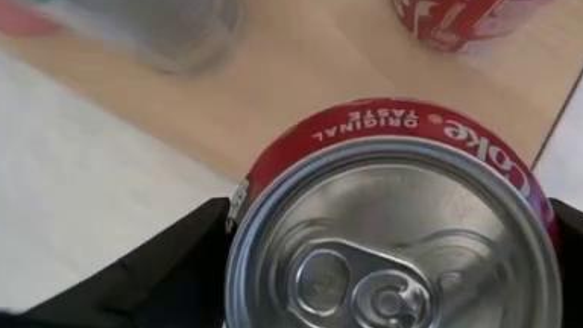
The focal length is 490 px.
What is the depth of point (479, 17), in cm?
17.2
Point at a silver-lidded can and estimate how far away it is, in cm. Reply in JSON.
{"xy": [395, 289], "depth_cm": 8.4}
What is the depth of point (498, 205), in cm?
8.4
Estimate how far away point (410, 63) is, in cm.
23.3
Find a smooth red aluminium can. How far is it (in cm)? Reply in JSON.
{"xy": [384, 117], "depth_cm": 8.7}
